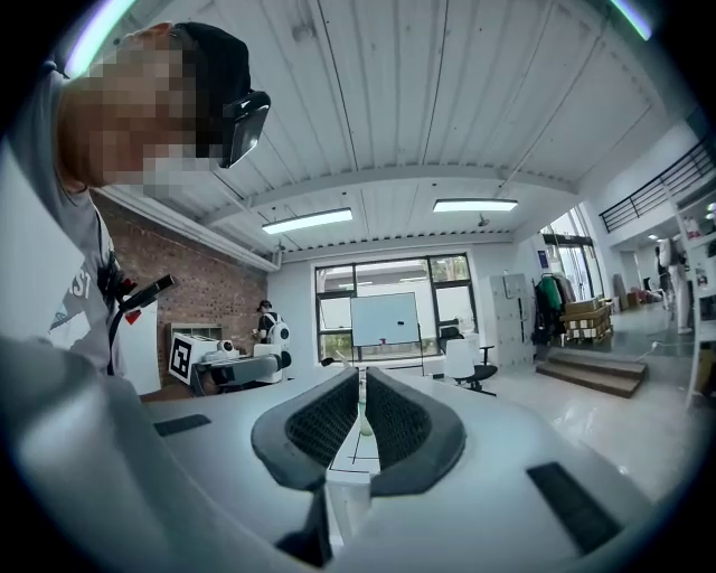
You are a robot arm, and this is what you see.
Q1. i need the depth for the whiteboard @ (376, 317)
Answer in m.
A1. 2.98 meters

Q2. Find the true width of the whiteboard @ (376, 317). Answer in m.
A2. 1.13 meters

